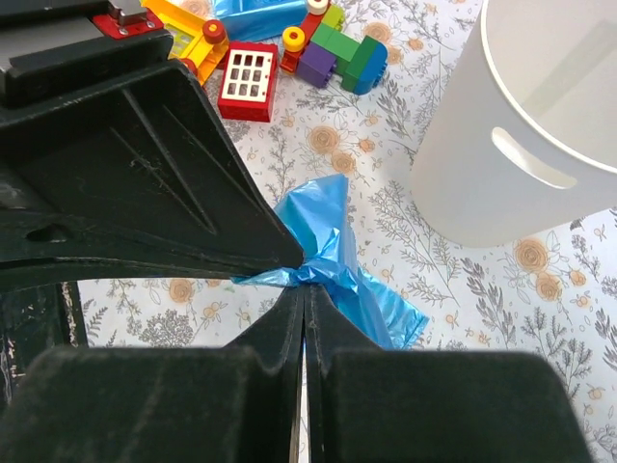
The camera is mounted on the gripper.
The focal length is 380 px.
> In this image, which is closer: point column 301, row 113 or point column 234, row 237?
point column 234, row 237
> How far off is point column 85, row 147 from whoever took this picture? Roughly is fine.
4 inches
> Between point column 183, row 183 and point column 445, row 218, what's closest to the camera?
point column 183, row 183
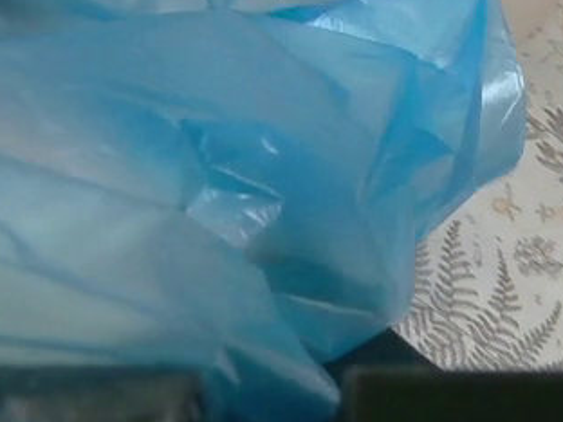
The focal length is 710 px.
> In this image, which is closer: point column 504, row 311 or point column 426, row 412?
point column 426, row 412
> How far off is point column 544, row 65 from whoever took this picture? Roughly is fine.
16 inches
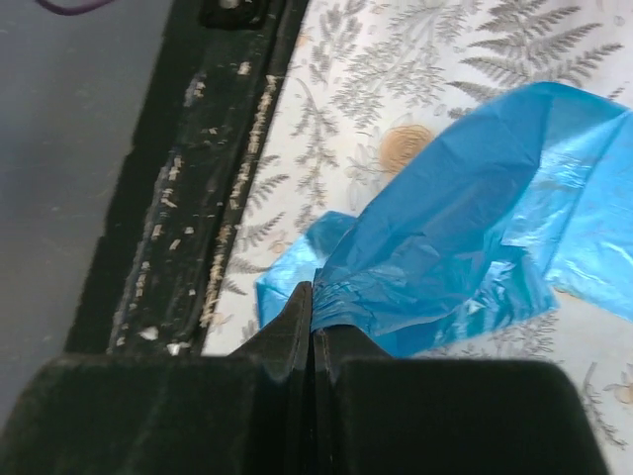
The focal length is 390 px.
> In this image, which is closer: point column 601, row 373 or point column 466, row 77?
point column 601, row 373
> How far off is point column 408, row 241 from whoever took this picture? Roughly is fine.
5 inches
